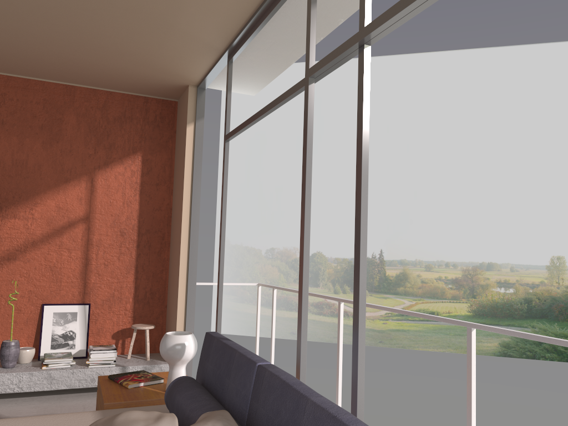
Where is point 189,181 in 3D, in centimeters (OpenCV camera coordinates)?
(-99, -33, 514)

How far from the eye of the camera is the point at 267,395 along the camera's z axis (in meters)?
1.84

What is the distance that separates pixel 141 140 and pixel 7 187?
144 cm

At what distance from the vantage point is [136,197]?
5.48 m

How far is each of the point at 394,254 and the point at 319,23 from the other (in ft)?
59.3

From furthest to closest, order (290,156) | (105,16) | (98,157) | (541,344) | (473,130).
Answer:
(290,156) > (473,130) > (541,344) > (98,157) > (105,16)

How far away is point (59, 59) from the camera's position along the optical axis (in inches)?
182

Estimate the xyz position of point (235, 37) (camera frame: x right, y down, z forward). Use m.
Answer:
(-0.40, -1.43, 4.02)

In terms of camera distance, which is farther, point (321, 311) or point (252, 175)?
point (252, 175)

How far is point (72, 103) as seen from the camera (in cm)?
528

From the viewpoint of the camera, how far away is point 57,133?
5.20m

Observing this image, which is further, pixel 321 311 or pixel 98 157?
pixel 321 311

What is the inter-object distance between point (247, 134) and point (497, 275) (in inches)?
494

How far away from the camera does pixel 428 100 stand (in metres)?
21.2

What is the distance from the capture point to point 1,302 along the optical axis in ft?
16.1

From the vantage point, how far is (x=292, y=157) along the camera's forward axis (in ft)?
74.3

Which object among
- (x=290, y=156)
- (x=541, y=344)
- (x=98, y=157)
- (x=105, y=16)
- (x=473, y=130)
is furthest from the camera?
(x=290, y=156)

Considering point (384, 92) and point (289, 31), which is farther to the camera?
point (384, 92)

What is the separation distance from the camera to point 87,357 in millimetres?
5063

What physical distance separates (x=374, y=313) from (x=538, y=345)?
20.9ft

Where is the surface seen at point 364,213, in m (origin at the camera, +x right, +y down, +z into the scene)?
(0.36, 0.00, 2.20)

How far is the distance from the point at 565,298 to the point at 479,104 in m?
8.44

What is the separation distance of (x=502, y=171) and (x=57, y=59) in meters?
19.0
